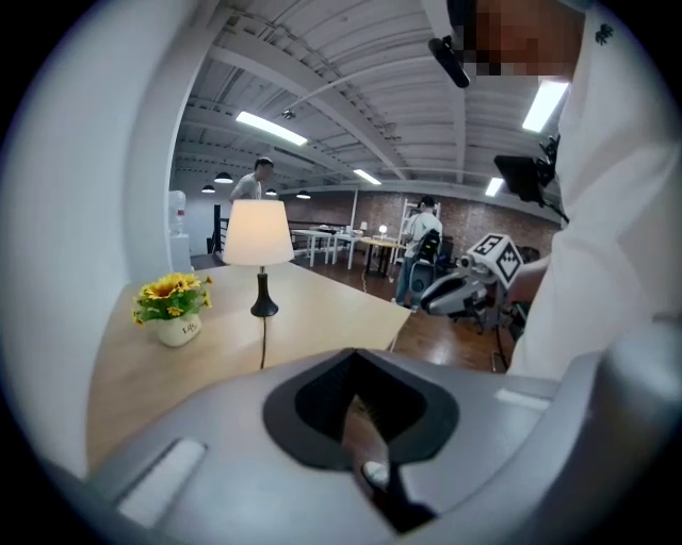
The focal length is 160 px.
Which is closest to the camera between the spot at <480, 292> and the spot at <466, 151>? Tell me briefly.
The spot at <480, 292> is nearer.
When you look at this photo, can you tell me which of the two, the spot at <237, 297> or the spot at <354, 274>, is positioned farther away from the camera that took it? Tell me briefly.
The more distant is the spot at <354, 274>.
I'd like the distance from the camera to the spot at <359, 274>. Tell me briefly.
Its depth is about 3.72 metres.
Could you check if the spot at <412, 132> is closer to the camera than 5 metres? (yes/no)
yes
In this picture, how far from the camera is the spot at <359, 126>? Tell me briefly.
Close to 2.17 metres.
